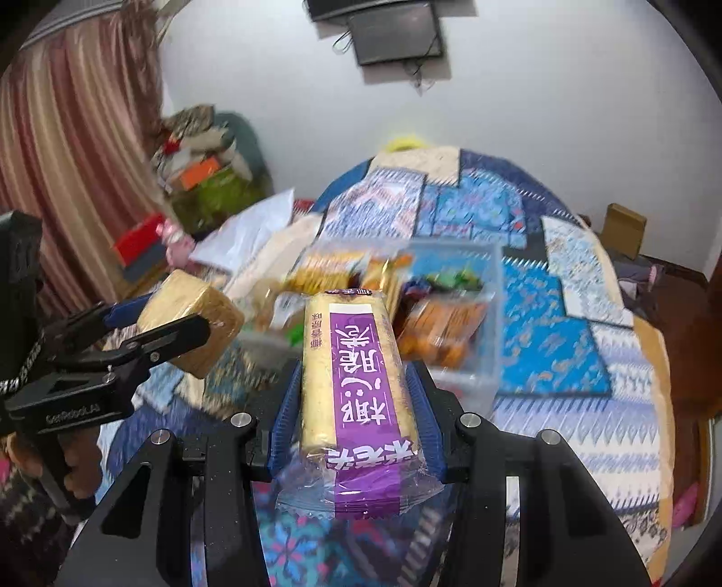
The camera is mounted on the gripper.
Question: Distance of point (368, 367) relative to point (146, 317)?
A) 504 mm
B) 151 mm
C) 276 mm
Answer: B

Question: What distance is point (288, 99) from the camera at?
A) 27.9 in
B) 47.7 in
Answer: B

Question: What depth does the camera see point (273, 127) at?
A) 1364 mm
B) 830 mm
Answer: A

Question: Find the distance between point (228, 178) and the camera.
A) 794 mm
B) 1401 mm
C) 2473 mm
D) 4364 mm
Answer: B

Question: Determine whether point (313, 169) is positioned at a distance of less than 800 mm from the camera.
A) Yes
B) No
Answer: B

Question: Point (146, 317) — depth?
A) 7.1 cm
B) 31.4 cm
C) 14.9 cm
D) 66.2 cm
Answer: C

